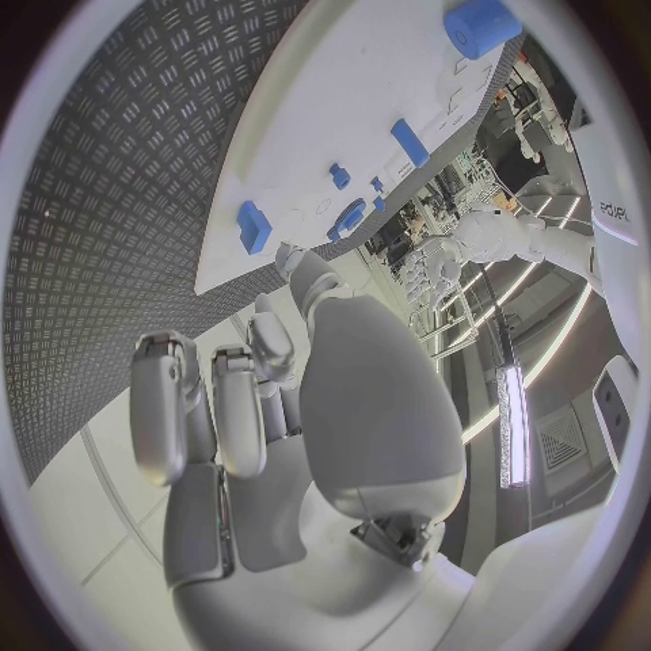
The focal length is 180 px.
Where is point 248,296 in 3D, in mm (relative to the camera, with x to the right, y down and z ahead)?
(-132, -44, 329)

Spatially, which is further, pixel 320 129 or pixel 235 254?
pixel 235 254

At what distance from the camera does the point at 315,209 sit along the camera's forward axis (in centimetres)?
20.3

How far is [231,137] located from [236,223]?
60mm

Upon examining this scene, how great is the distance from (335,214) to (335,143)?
166 millimetres

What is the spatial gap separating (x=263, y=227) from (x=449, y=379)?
3254 mm

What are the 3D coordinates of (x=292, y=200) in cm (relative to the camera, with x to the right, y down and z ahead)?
(-2.4, -9.1, 15.1)

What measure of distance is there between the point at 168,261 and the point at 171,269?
1.1 cm

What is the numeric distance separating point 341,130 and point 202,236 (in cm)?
11.9

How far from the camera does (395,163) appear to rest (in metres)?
0.21

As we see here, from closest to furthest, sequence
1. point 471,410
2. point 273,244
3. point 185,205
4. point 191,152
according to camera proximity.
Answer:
point 191,152 < point 185,205 < point 273,244 < point 471,410

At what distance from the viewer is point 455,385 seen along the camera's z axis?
7.706 feet

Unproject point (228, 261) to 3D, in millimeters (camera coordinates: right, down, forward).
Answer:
(-91, -52, 168)

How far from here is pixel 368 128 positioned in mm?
107

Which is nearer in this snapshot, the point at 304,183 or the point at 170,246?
the point at 170,246

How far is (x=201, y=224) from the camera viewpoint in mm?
110

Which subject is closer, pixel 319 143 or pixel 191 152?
pixel 191 152

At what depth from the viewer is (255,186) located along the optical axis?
101 millimetres

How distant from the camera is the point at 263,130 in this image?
69mm

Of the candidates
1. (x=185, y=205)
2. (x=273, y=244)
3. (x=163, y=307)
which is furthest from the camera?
(x=273, y=244)

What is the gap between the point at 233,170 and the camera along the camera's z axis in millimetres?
85

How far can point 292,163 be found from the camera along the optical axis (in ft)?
0.34
